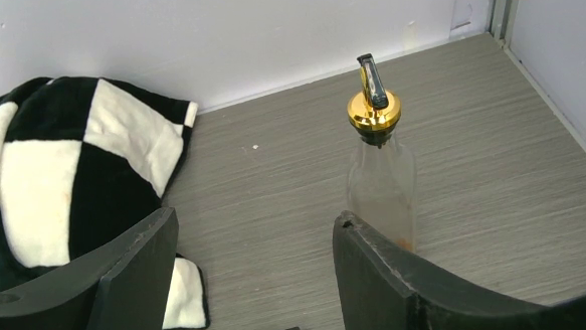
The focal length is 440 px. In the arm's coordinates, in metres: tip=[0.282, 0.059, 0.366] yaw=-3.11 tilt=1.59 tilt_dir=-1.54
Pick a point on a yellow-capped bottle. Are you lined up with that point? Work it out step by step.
Yellow-capped bottle: pixel (382, 174)
Going straight down, the gripper lands: below the image
Error right in the image ~ 0.055 m
Error up in the image ~ 0.123 m
Image right, in the arm's axes = (cos(yaw), sin(yaw)) = (cos(-3.11), sin(-3.11)) = (-1.000, -0.032)
Image up, in the arm's axes = (-sin(yaw), cos(yaw)) = (0.032, -1.000)
Move = error right * image right + error up * image up = 0.055 * (-1.000, -0.032) + 0.123 * (0.032, -1.000) = (-0.051, -0.125) m
Target = tip + move = (0.282, 0.059) + (-0.051, -0.125) = (0.231, -0.066) m
Distance to move = sqrt((-0.051)**2 + (-0.125)**2) = 0.135 m
Lined up (within 0.02 m)? 0.135 >= 0.02, so no
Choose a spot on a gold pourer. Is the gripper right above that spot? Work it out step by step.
Gold pourer: pixel (376, 104)
Going straight down, the gripper lands: below the image
Error right in the image ~ 0.057 m
Error up in the image ~ 0.125 m
Image right, in the arm's axes = (cos(yaw), sin(yaw)) = (cos(-3.11), sin(-3.11)) = (-1.000, -0.032)
Image up, in the arm's axes = (-sin(yaw), cos(yaw)) = (0.032, -1.000)
Move = error right * image right + error up * image up = 0.057 * (-1.000, -0.032) + 0.125 * (0.032, -1.000) = (-0.053, -0.127) m
Target = tip + move = (0.282, 0.059) + (-0.053, -0.127) = (0.229, -0.068) m
Distance to move = sqrt((-0.053)**2 + (-0.127)**2) = 0.138 m
Lined up (within 0.02 m)? 0.138 >= 0.02, so no
